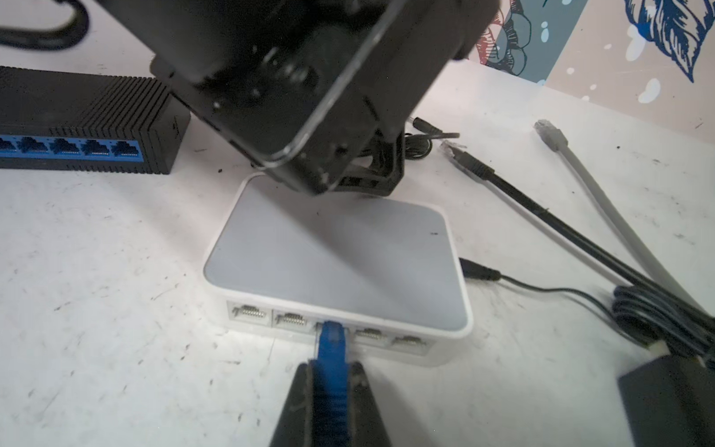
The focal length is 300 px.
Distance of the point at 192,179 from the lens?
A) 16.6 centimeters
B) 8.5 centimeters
A

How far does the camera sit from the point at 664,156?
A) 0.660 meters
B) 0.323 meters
B

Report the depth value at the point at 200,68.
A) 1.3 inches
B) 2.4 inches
B

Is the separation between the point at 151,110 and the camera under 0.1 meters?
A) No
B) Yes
A

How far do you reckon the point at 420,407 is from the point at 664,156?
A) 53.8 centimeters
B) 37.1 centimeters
B

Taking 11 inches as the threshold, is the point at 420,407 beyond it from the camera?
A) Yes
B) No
B

